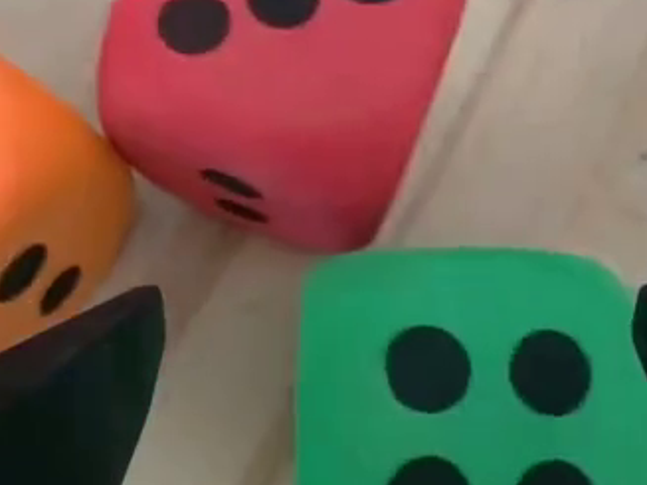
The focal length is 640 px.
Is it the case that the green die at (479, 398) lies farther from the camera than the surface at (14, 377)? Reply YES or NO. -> YES
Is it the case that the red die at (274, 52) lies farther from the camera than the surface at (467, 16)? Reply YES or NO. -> NO
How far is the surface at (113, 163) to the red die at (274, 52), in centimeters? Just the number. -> 6
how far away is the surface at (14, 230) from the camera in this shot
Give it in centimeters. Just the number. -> 14
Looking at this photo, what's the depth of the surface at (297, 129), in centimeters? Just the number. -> 13
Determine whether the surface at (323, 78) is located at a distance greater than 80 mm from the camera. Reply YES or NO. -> YES
